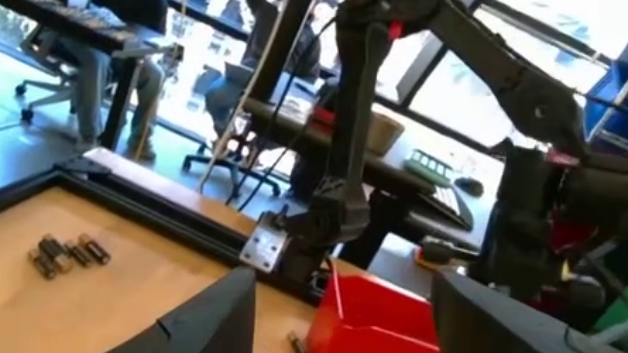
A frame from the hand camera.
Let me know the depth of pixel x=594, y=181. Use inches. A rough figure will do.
Roughly 17 in

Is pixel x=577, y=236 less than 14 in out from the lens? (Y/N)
N

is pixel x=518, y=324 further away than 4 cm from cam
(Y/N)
Y

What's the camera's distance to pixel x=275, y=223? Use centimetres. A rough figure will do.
Roughly 76 cm

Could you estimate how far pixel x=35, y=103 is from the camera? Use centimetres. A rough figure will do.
Roughly 260 cm

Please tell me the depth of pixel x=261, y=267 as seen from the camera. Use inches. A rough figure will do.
Roughly 25 in

